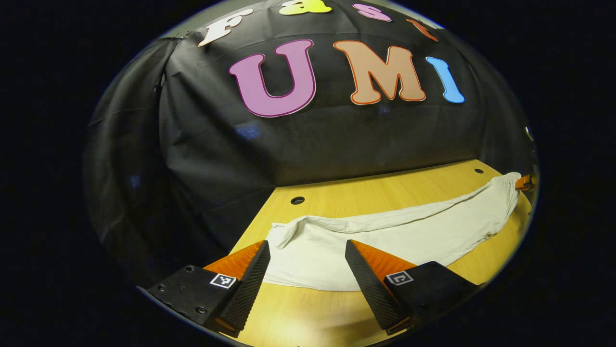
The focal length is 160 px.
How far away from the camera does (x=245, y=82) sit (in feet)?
1.310

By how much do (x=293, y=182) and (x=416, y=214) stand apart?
1.572 feet

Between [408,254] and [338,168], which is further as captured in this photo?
[338,168]

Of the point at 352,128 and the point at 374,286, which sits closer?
the point at 374,286

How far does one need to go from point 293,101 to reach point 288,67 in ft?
0.462

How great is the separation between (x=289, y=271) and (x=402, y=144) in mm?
565

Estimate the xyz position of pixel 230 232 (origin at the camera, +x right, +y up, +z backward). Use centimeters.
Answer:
(-39.1, -31.9, -66.5)

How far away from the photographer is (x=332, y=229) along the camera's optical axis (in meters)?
0.339

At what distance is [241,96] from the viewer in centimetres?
43.2

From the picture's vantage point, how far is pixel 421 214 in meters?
0.298

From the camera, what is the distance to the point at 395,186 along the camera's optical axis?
0.488 metres

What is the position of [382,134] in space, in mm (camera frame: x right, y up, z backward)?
(263, 166, -476)

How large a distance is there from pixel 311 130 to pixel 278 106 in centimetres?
14.6

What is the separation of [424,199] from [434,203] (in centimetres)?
5.4

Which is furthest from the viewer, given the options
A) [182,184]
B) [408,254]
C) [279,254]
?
[182,184]

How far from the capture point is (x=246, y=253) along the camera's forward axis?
0.350 feet

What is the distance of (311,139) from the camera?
517mm

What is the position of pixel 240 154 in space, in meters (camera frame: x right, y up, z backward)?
(-0.258, 0.095, -0.552)

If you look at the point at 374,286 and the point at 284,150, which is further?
the point at 284,150

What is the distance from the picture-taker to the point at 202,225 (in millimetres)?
579

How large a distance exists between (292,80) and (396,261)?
0.535 meters

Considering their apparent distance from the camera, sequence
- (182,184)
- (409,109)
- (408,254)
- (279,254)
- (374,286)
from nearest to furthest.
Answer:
(374,286) < (408,254) < (279,254) < (409,109) < (182,184)

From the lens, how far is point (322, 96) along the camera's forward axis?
1.395 ft
